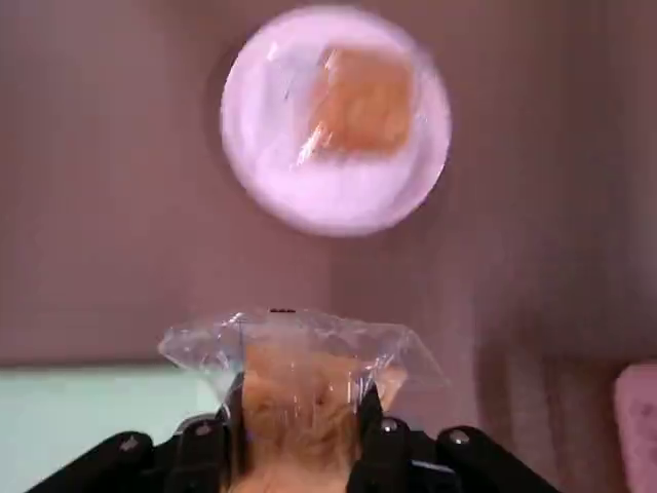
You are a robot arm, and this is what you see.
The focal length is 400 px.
I'm checking: the white plate @ column 338, row 123 further than 580 mm from the camera? (Y/N) Answer: N
ok so the bread pack @ column 297, row 384 and the surface at column 549, row 336, which one is further away from the camera in this shot Answer: surface at column 549, row 336
What's the distance from my viewpoint to the surface at column 300, row 337 (mm)? Just the number. Answer: 156
Please compute the straight-line distance between the white plate @ column 338, row 123 and the bread pack @ column 297, row 384. Measure in mm. Just the number. Answer: 230
If I'm looking through this camera, how far away is the surface at column 387, row 250 (mm)? Just the number. Answer: 333
distance from camera to the surface at column 204, row 82 (mm)? Just the number. Answer: 320
